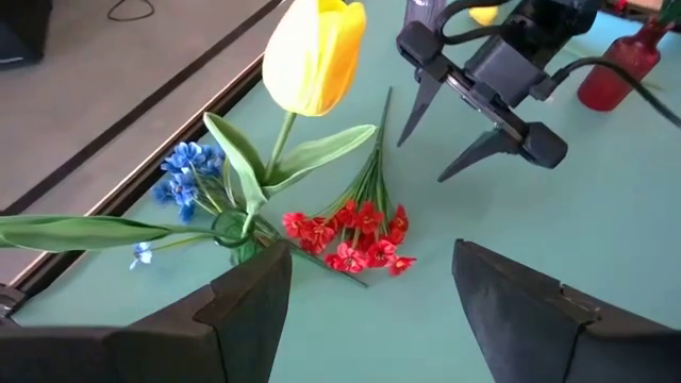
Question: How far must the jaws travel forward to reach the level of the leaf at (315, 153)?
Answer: 94mm

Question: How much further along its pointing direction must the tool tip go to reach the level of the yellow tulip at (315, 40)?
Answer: 34mm

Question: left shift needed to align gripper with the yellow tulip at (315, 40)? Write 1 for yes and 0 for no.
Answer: 1

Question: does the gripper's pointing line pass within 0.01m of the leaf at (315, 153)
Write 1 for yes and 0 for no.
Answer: 0

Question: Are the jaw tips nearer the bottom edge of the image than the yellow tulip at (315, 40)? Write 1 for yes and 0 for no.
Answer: 1

